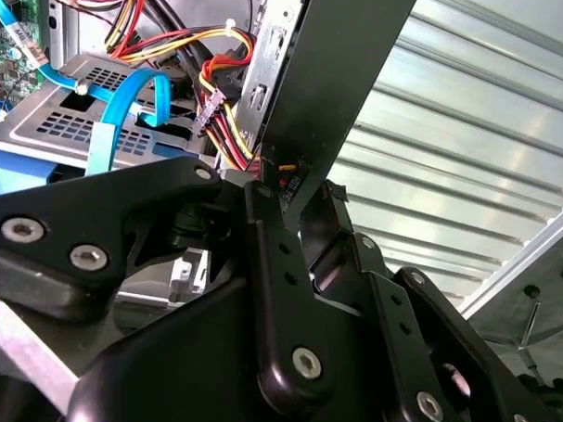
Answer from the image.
From the viewpoint of this photo, the surface at (363,363) is 8 centimetres away.
Measured from the camera, the surface at (384,15) is 13 centimetres away.
A string stretched from the surface at (363,363) to the surface at (384,15) would measure 12 centimetres.
With the surface at (18,358) set to zero depth, the surface at (357,281) sits at 4 centimetres.
The surface at (162,343) lies at a distance from the surface at (21,277) of about 3 centimetres.
The camera sees the surface at (162,343) at a depth of 6 centimetres.
